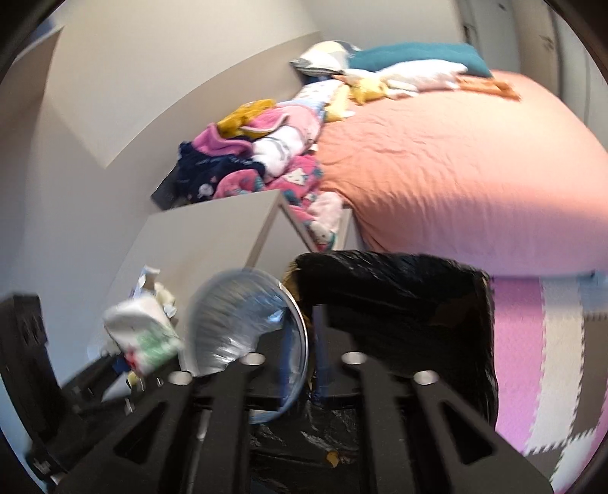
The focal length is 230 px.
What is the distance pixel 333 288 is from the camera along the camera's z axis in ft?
1.415

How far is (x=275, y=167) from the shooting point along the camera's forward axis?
702mm

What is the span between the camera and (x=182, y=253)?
401mm

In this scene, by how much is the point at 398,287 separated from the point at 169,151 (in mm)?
791

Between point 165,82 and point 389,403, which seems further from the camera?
point 165,82

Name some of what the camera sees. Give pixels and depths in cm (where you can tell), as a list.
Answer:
- black bag (399, 304): 39.0 cm
- bottle (144, 334)
- clear plastic cup (243, 323)

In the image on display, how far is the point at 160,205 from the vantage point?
0.639 meters

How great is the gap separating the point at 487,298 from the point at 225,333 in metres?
0.298

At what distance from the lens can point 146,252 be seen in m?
0.486

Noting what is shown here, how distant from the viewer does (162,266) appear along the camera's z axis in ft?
1.347

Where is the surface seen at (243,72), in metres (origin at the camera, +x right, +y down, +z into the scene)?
(-0.310, -0.933, 0.888)

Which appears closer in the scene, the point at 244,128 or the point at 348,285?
the point at 348,285

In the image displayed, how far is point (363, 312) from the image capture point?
46.8cm

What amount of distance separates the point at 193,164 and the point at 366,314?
61.1cm

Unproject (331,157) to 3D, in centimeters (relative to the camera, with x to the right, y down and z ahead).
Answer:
(10.9, -39.0, 86.5)

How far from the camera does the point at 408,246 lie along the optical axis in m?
0.784

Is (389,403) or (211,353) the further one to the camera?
(211,353)

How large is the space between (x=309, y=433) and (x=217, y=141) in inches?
29.17
